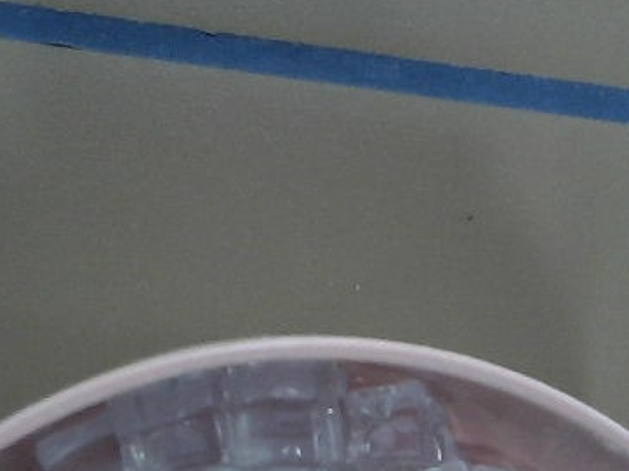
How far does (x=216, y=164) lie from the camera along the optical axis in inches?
8.87

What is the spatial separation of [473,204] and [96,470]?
13.0 centimetres

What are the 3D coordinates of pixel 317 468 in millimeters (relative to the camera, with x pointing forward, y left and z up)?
(175, 0, -50)

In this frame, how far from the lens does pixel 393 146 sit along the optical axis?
0.234 meters

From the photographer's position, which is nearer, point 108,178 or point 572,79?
point 108,178

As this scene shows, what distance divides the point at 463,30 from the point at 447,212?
5.3cm

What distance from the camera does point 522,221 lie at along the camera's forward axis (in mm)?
243

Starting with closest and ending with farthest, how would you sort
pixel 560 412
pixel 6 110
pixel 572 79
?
pixel 560 412, pixel 6 110, pixel 572 79

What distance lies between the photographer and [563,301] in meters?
0.247

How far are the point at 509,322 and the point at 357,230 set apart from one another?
0.176 feet

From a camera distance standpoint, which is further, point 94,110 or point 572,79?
point 572,79

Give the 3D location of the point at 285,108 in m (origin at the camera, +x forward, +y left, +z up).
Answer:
(0.228, 0.008, 0.036)

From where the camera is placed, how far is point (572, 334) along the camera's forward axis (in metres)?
0.248

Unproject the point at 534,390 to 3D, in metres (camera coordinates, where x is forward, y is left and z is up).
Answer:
(0.141, -0.037, -0.026)

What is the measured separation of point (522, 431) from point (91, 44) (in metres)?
0.147

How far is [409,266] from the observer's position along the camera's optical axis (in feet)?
0.780

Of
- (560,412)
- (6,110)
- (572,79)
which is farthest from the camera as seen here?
(572,79)

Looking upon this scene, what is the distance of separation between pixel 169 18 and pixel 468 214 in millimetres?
103

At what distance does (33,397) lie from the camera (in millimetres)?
221

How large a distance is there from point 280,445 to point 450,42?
0.127 m

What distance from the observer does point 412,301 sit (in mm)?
239

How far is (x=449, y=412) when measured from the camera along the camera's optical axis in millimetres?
186

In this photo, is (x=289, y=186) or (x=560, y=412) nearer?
(x=560, y=412)
